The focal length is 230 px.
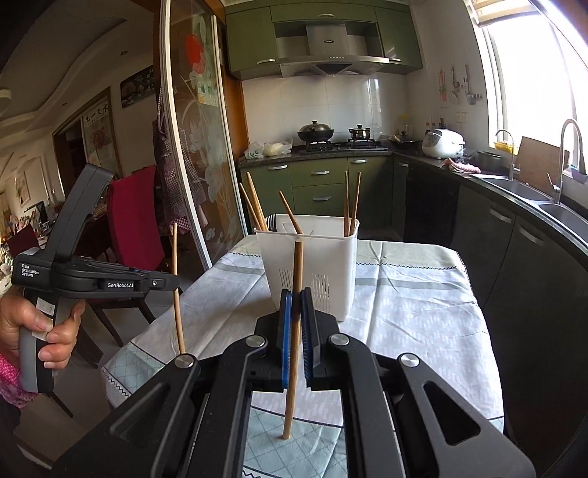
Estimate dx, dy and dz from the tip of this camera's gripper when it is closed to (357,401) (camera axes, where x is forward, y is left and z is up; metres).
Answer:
(-0.082, -0.016, -0.006)

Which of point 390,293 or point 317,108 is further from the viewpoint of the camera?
point 317,108

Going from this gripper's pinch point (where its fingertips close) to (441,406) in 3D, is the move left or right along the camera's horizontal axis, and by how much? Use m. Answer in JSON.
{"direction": "right", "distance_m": 0.043}

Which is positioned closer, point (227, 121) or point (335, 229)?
point (335, 229)

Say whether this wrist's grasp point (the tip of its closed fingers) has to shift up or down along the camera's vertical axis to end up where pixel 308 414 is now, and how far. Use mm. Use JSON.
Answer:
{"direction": "down", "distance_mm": 176}

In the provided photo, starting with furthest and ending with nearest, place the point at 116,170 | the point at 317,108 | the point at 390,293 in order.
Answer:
the point at 116,170 → the point at 317,108 → the point at 390,293

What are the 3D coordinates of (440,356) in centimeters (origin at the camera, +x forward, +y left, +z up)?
(25.0, -21.8, -16.8)

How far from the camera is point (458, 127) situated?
4.234 feet

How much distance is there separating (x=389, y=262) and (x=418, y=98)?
7.171ft

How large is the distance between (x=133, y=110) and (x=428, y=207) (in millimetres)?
3240

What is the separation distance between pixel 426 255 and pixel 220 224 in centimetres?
119.8

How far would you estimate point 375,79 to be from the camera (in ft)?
5.910

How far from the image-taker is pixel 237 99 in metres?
1.822

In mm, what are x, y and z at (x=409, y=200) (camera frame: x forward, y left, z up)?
(1501, -873, 313)

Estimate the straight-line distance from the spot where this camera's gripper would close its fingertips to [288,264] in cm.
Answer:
20.1

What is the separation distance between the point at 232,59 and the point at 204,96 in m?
0.743

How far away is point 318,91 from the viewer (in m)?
1.904

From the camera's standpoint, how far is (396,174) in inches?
65.26

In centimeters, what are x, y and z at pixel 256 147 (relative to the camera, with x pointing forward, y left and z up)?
(189.6, 32.0, 85.8)

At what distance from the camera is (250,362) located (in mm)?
68

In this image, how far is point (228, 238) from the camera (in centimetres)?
150.8

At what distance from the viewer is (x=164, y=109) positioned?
0.737 metres

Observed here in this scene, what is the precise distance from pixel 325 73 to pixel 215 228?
173.1 centimetres

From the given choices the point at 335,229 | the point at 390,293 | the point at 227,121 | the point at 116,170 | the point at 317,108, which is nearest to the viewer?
the point at 335,229

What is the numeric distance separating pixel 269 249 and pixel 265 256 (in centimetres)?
1.8

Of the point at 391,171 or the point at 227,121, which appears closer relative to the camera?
the point at 227,121

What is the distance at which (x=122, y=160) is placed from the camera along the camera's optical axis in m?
2.229
